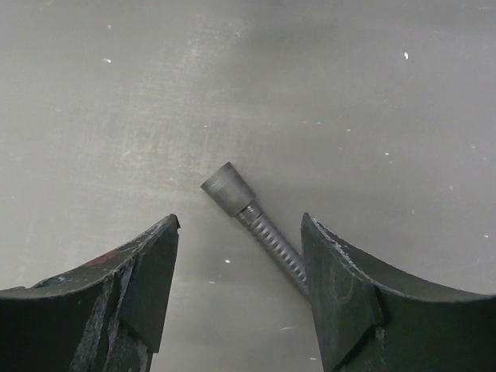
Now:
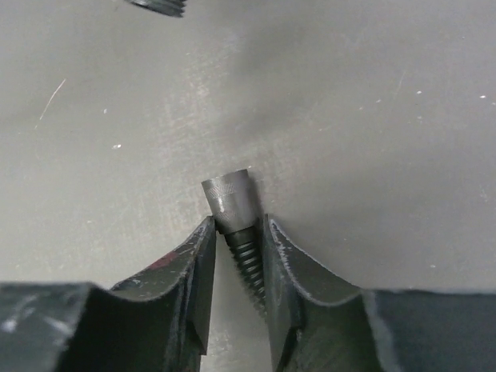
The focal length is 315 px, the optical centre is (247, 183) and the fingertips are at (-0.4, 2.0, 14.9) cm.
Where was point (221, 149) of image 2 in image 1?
[190, 103]
